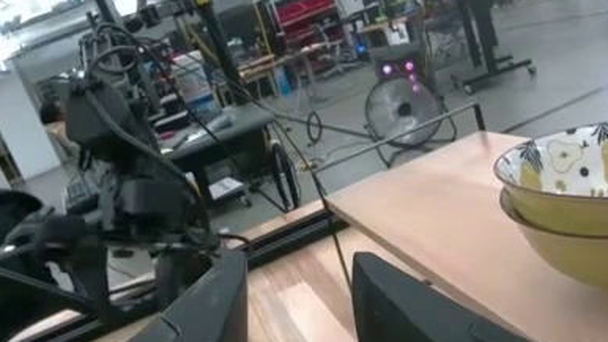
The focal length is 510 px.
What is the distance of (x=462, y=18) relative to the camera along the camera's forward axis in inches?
185.38

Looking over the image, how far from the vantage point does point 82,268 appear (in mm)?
474

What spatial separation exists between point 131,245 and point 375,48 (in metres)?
4.39

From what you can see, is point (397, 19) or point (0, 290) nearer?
point (0, 290)

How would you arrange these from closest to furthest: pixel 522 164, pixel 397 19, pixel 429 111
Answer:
pixel 522 164, pixel 429 111, pixel 397 19

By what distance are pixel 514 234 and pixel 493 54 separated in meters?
4.85

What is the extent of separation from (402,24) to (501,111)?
4.571 ft

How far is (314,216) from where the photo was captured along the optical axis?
0.85 metres

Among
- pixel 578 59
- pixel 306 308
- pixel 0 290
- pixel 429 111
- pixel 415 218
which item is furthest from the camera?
pixel 578 59

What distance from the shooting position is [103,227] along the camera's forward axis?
491 mm

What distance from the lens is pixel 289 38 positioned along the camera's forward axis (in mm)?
4579

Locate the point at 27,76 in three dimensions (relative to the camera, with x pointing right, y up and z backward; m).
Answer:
(-2.319, 0.795, -4.084)

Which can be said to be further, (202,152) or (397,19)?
(397,19)

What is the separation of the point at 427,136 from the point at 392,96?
0.37 m

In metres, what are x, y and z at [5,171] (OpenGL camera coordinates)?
(-2.540, 0.001, -4.110)

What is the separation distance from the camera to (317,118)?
4608 mm

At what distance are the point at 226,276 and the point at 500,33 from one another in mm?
5427

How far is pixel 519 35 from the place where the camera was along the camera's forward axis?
18.232ft

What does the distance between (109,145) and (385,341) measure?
1.493 ft

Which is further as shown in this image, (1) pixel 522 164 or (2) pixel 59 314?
(2) pixel 59 314

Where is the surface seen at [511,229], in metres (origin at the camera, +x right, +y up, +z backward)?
(0.132, -0.038, -0.345)

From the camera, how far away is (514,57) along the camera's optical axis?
482.4 cm

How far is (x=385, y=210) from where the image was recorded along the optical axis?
45.2 cm
